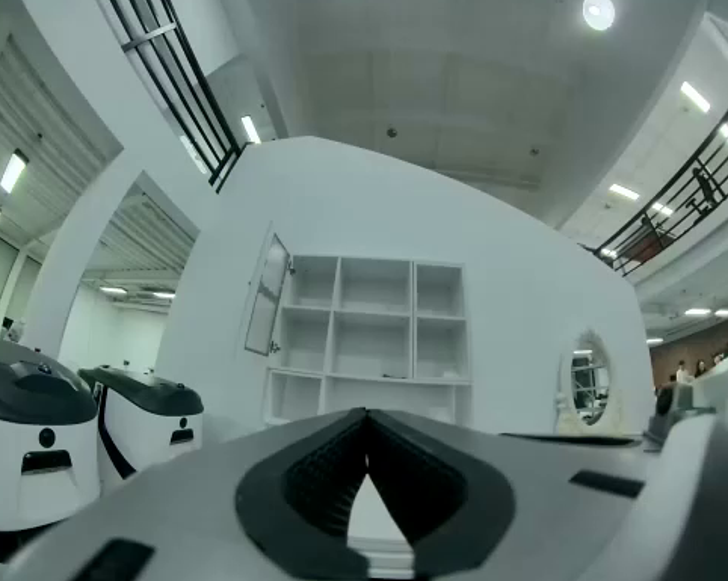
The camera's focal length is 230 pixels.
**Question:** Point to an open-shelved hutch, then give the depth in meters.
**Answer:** (367, 335), 1.31 m

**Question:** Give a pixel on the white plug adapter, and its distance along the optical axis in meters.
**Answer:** I can't spot any white plug adapter.

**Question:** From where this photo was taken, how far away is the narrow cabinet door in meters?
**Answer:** 1.03 m

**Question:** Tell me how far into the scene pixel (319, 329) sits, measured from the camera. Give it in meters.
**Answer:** 1.33 m

